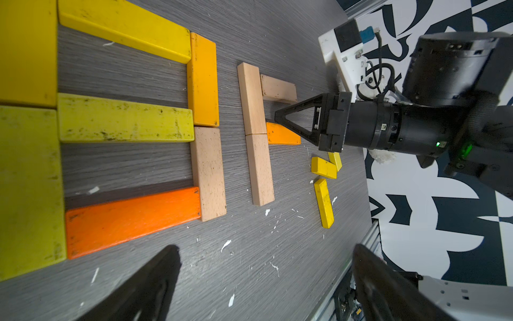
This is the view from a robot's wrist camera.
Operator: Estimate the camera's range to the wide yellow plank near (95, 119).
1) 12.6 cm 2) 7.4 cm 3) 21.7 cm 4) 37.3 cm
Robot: 1
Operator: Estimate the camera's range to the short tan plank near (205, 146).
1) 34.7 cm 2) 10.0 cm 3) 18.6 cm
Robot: 3
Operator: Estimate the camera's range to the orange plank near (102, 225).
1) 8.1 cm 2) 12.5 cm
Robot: 2
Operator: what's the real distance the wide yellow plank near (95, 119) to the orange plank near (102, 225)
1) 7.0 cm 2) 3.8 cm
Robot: 1
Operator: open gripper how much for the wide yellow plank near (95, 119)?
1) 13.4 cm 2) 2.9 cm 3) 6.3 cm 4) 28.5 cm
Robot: 2
